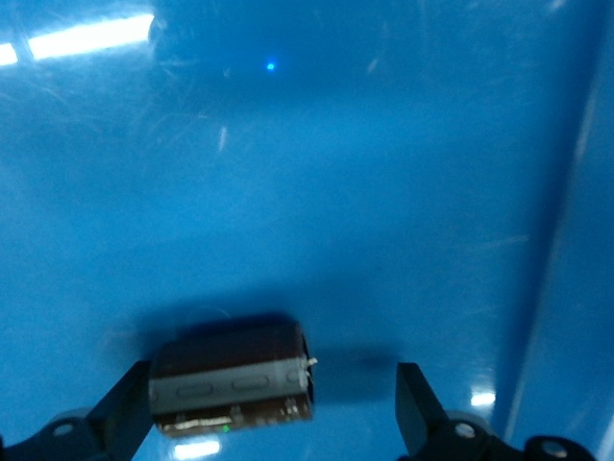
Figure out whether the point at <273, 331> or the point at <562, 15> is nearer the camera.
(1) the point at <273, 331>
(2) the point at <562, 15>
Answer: 2
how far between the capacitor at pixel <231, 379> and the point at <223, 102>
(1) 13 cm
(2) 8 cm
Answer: 2
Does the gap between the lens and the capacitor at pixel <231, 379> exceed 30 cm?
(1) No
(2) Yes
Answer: 1
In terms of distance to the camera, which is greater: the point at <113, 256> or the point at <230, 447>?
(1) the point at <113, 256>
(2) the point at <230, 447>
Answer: 2
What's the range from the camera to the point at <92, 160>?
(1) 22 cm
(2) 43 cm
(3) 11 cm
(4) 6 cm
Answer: 3
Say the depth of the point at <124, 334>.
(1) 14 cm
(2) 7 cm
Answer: 1
